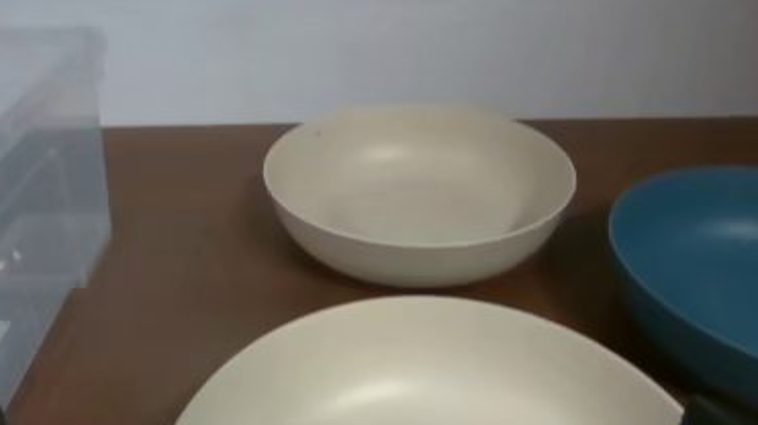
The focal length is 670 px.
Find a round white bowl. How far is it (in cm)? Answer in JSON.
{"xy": [421, 191], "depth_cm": 50.1}
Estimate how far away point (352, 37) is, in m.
0.586
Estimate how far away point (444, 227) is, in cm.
45.5
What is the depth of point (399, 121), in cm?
52.8
